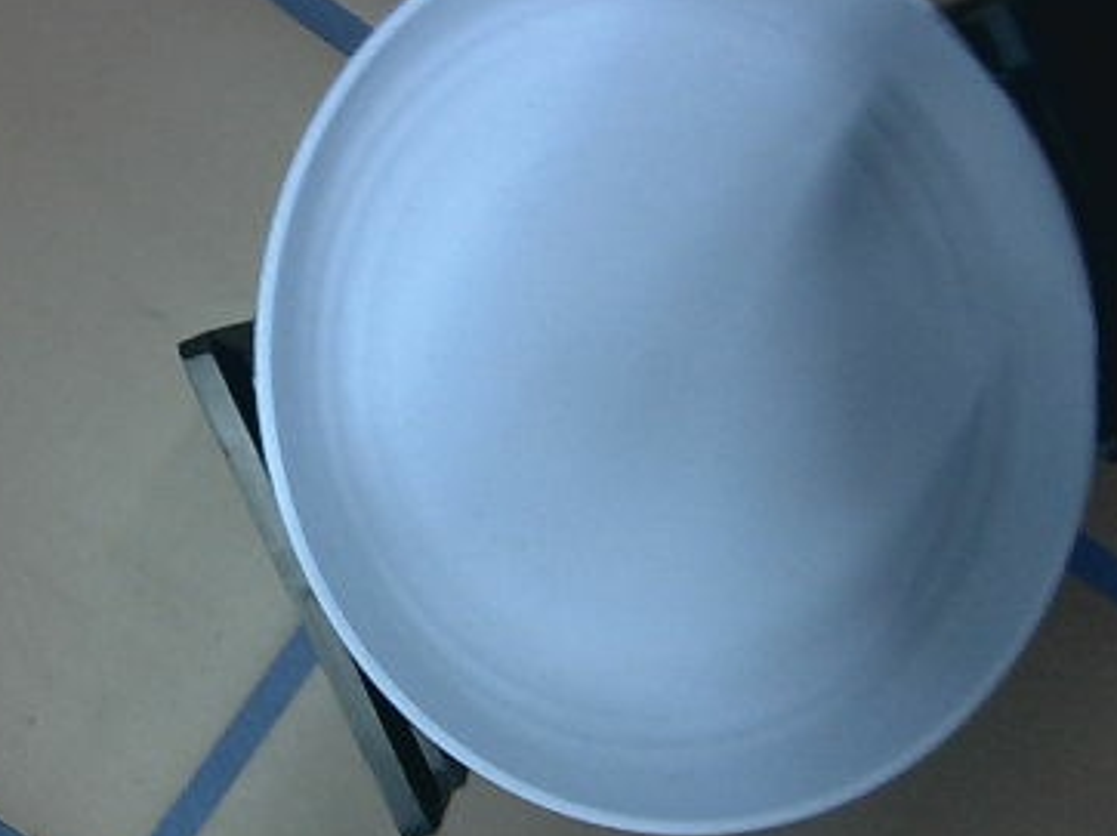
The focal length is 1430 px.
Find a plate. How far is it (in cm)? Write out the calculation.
Position in the image: (677, 365)
Edges: (257, 367), (1093, 367)
Size in pixels = 1093 - 257 = 836 px
Real size ≈ 18.2 cm
Distance = focal length × real size / size in pixels = 1430 × 18.2 / 836 = 31.1 cm
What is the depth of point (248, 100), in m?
0.370
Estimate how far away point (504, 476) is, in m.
0.344
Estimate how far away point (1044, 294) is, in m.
0.317
